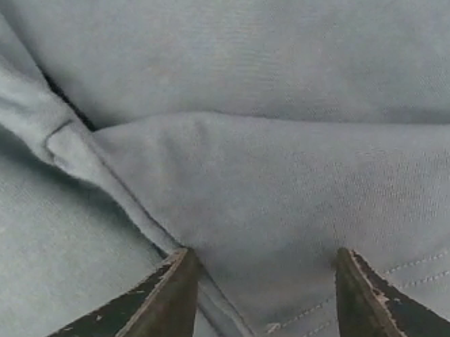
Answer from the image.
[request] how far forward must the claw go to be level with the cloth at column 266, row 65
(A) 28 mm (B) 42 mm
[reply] (B) 42 mm
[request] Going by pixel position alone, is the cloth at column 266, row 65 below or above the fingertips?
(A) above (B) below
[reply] (A) above
